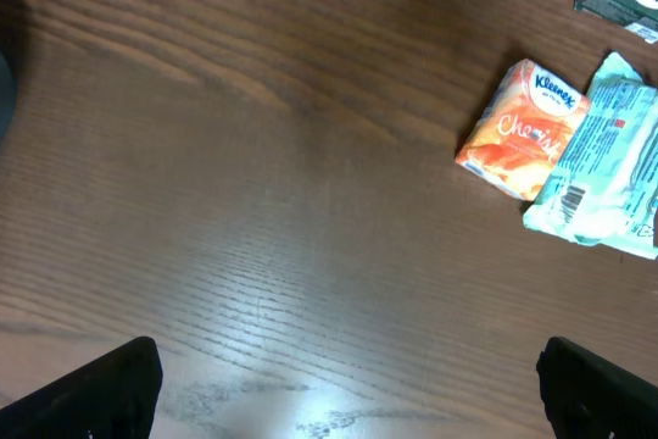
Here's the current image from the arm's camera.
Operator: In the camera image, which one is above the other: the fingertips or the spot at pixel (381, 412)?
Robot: The fingertips appear above the spot at pixel (381, 412) in the camera image.
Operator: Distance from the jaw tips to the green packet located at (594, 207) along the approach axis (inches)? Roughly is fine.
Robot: 6 in more.
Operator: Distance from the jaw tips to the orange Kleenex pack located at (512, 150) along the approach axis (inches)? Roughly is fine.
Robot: 7 in more.
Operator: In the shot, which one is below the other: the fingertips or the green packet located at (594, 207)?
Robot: The fingertips appear below the green packet located at (594, 207) in the shot.
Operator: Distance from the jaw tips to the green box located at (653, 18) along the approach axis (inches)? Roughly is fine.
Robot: 8 in more.
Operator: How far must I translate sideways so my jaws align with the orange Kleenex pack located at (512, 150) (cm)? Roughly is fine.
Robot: 10 cm right.
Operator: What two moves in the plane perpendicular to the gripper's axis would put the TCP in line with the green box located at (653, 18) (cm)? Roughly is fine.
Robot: Move the gripper 20 cm right and 8 cm up.
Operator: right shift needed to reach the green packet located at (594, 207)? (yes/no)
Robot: Yes.
